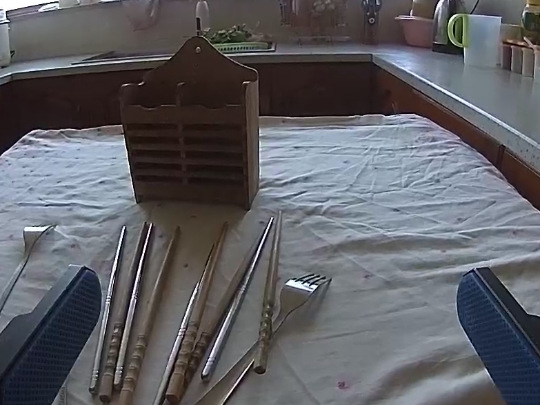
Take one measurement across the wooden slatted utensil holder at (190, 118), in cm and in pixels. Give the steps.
Physical span ≈ 18.9 cm
Opposite edges: (188, 40), (190, 201)
Span in pixels = √((190 − 188)² + (201 − 40)²) = 161 px
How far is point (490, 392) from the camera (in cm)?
20.1
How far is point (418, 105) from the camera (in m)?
0.988
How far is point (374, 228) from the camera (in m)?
0.414
